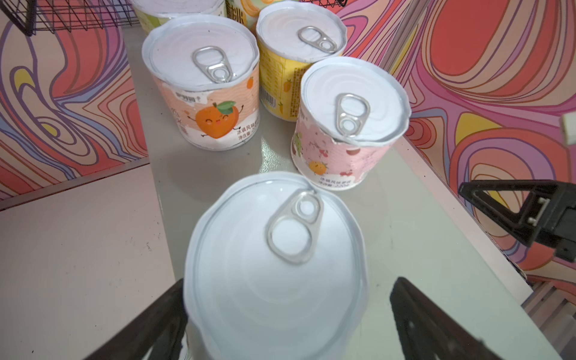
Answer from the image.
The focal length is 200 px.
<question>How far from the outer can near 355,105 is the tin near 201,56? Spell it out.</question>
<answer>Four inches</answer>
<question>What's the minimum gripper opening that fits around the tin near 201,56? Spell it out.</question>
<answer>Three inches</answer>
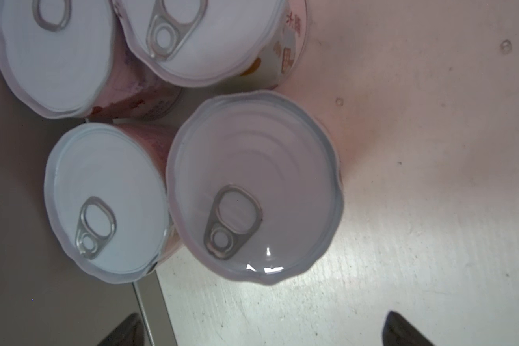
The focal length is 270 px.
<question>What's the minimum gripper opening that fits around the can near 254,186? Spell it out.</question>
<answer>Three inches</answer>
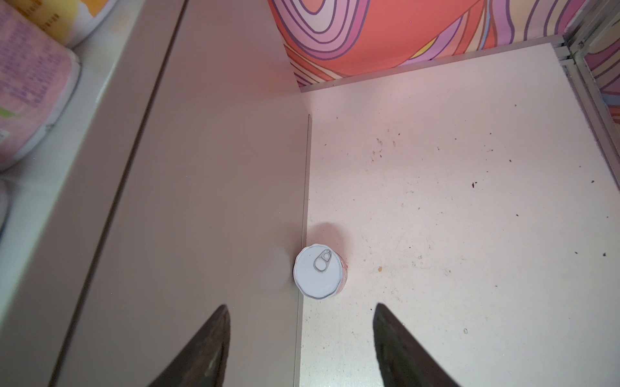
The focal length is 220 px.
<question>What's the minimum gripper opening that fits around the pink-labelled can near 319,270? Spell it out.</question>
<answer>Three inches</answer>
